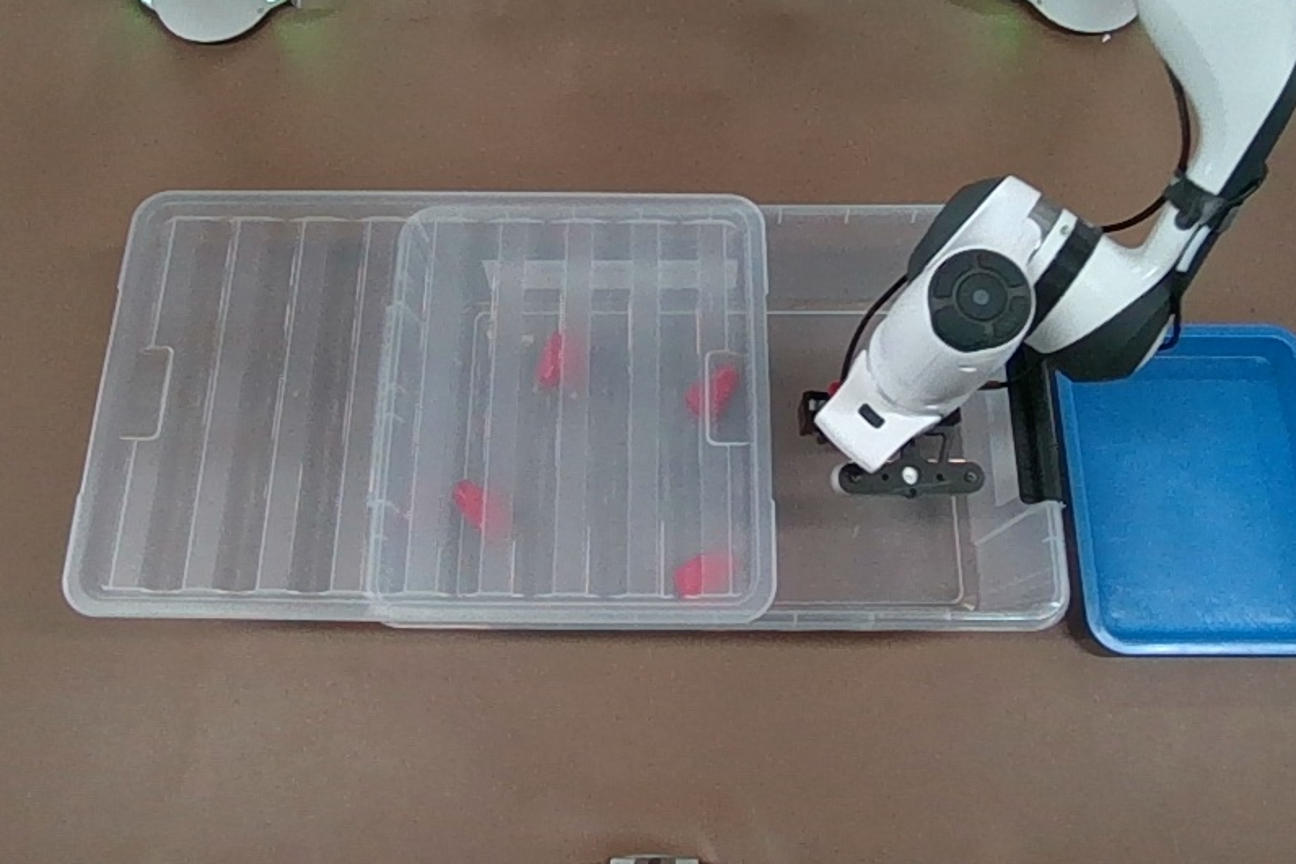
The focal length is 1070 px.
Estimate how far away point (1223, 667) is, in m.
1.020
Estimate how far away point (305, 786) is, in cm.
100.5
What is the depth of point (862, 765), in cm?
100.1
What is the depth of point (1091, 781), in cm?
99.3
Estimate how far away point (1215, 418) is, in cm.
111.7
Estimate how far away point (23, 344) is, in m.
1.166
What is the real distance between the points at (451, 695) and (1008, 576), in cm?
55.6
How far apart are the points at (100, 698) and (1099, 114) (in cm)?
123.9
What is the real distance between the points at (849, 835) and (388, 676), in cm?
45.7
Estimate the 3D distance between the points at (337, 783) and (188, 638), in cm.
20.7
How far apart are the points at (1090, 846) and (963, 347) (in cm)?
55.7
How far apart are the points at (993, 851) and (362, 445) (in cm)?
67.5
